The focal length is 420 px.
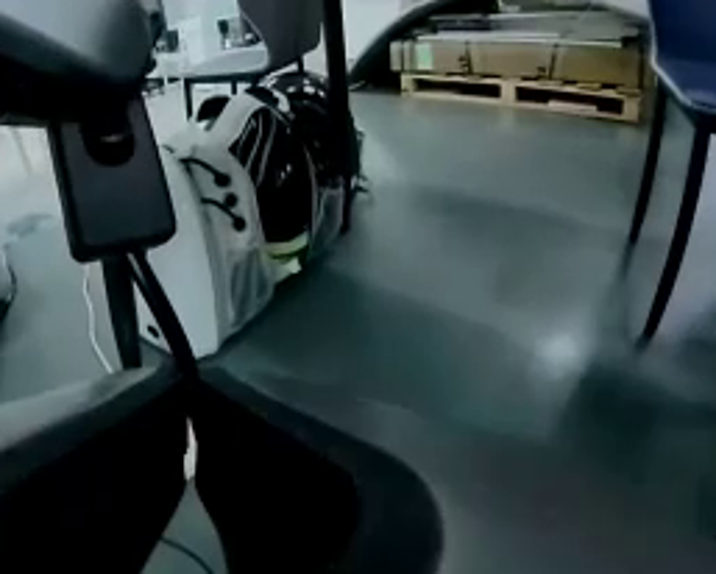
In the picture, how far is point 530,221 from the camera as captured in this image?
1194 mm

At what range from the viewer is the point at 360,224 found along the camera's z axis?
121.0 cm

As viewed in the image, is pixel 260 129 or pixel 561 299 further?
pixel 561 299

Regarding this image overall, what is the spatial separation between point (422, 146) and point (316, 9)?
663mm

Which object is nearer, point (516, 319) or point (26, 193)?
point (516, 319)

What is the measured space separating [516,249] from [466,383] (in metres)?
0.439

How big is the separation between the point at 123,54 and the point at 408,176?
1.416m

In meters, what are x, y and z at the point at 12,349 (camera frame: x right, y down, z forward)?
(-0.778, 0.203, 0.791)

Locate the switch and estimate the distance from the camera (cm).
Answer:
(115, 190), 9.3 cm

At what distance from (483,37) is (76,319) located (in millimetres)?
2074

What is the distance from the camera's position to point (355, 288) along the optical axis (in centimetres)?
99.4

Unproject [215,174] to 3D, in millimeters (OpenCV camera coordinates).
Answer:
(-247, -198, 709)

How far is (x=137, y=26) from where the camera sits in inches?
2.91

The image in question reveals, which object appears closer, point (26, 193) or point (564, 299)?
point (564, 299)

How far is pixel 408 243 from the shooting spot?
1.130 metres

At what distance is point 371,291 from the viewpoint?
0.990m

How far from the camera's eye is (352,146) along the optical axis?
103.5 cm

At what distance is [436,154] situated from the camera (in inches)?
61.81
